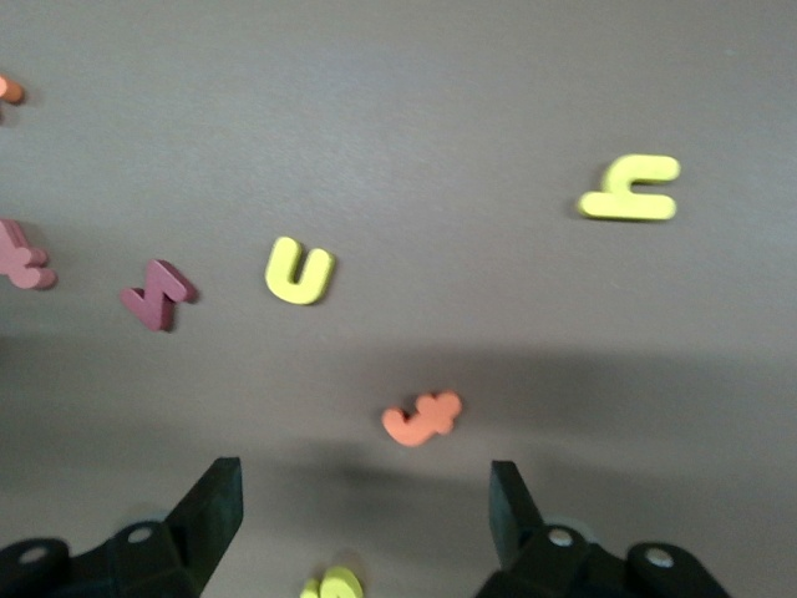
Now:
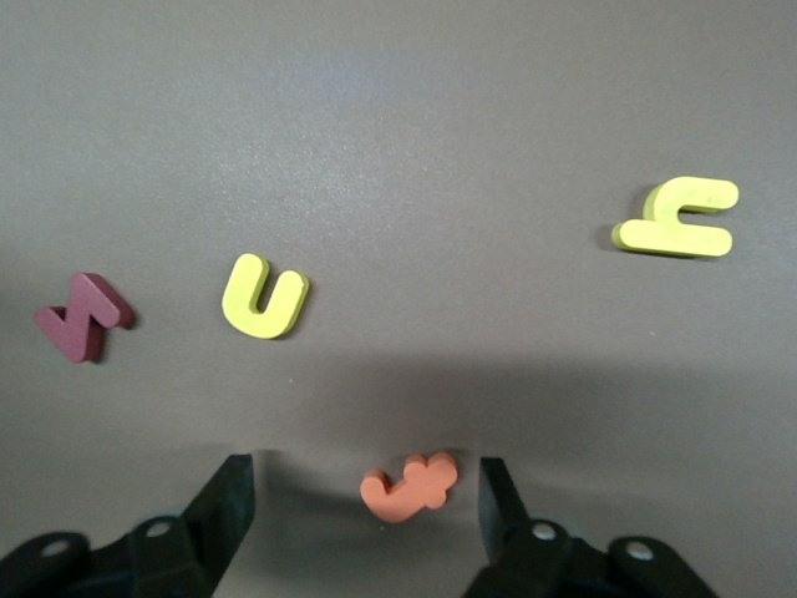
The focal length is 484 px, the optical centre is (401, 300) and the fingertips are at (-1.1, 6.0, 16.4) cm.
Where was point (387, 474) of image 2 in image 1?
[404, 408]
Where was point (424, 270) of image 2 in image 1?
[426, 244]
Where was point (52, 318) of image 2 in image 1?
[134, 297]
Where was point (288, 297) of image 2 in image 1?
[318, 270]
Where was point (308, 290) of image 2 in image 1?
[334, 265]
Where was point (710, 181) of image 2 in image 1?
[654, 157]
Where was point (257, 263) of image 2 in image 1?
[292, 244]
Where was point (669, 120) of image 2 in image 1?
[620, 107]
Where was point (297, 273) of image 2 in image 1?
[324, 251]
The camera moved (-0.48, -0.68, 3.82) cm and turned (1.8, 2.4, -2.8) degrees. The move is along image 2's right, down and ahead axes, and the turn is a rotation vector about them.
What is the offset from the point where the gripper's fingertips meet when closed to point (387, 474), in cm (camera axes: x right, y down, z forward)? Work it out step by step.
In image 1: (404, 408)
Lens distortion: small
Corrected for the turn = (404, 408) rotated by (-1.8, -2.4, 2.8) degrees = (378, 424)
Shift in y = 424 − 474 = -50 px
Pixels from centre = 424 − 300 = 124 px
Depth = (focal length × move down − pixels from centre × move ahead) ÷ shift = (484 × (-0.68) − 124 × 3.82) ÷ (-50) = (-329.12 − 473.68) ÷ (-50) = -802.8 ÷ (-50) = 16.1 cm
Right of the camera = (x − centre x) × depth ÷ focal length = (387 − 401) × 16.1 ÷ 484 = -0.5 cm
Down from the camera = (y − centre y) × depth ÷ focal length = (474 − 300) × 16.1 ÷ 484 = 5.8 cm
Offset = (right, down, depth) − fingertips = (-0.5, 5.8, 16.1) − (-1.1, 6.0, 16.4) = (0.6, -0.2, -0.3) cm
Between the fingers? yes
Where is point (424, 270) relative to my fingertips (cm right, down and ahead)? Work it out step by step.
In image 1: (426, 244)
Lens distortion: small
Corrected for the turn = (426, 244) rotated by (-1.8, -2.4, 2.8) degrees = (408, 260)
Shift in x = 408 − 424 = -16 px
Pixels from centre = 408 − 401 = 7 px
Depth = (focal length × move right − pixels from centre × move ahead) ÷ shift = (484 × (-0.48) − 7 × 3.82) ÷ (-16) = (-232.32 − 26.74) ÷ (-16) = -259.06 ÷ (-16) = 16.2 cm
Right of the camera = (x − centre x) × depth ÷ focal length = (424 − 401) × 16.2 ÷ 484 = 0.8 cm
Down from the camera = (y − centre y) × depth ÷ focal length = (270 − 300) × 16.2 ÷ 484 = -1.0 cm
Offset = (right, down, depth) − fingertips = (0.8, -1.0, 16.2) − (-1.1, 6.0, 16.4) = (1.9, -7.0, -0.2) cm
Between the fingers? no
